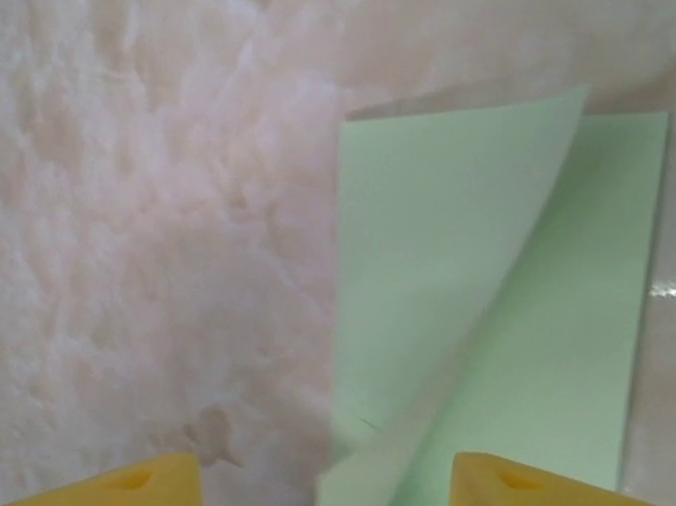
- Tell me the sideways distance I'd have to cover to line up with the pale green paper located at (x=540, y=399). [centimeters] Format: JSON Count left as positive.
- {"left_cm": -5.6}
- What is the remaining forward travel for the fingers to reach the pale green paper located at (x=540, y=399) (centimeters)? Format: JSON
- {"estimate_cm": 4.8}
